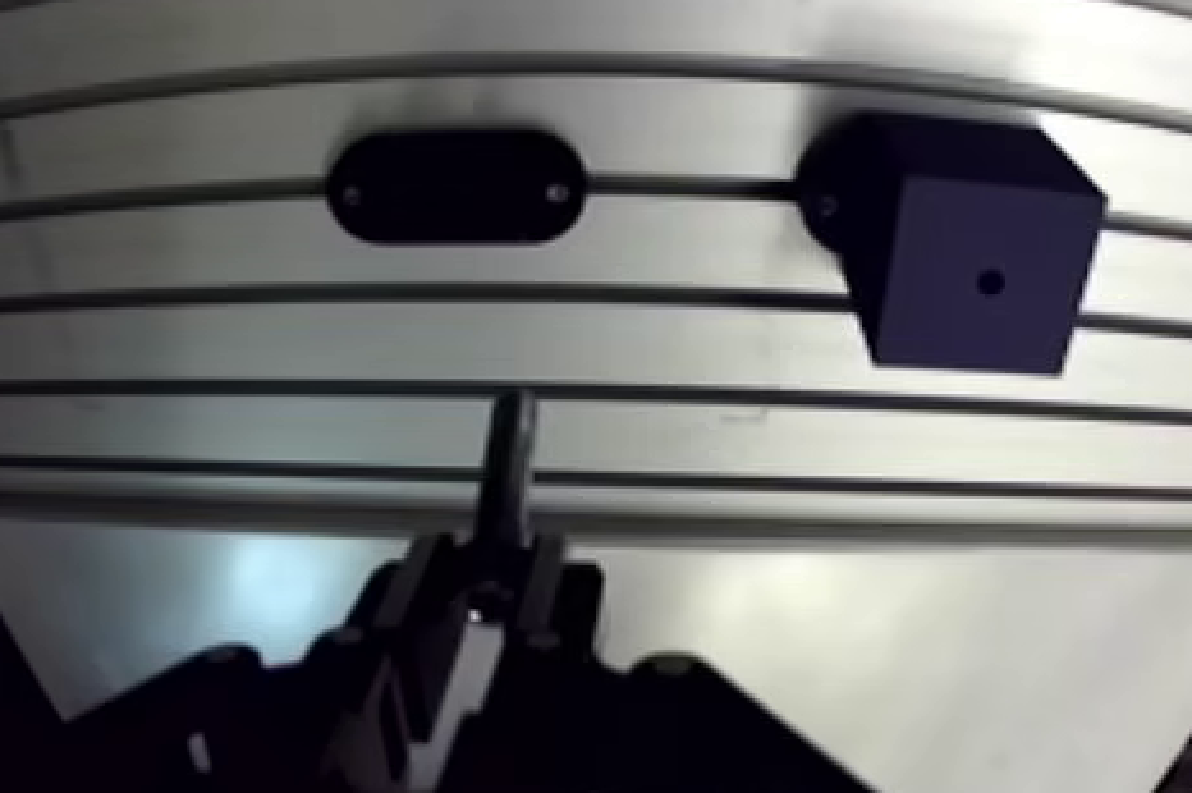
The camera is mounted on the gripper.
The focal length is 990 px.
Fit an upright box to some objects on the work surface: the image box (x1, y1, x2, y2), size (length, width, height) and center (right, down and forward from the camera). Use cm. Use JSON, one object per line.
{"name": "black block with hole", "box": [798, 113, 1108, 373], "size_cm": [9.6, 7.7, 7.1], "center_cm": [12.5, -6.4, 34.4]}
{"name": "black oval plate", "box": [325, 130, 588, 243], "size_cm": [10.2, 4.0, 2.1], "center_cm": [-5.5, -8.3, 37.6]}

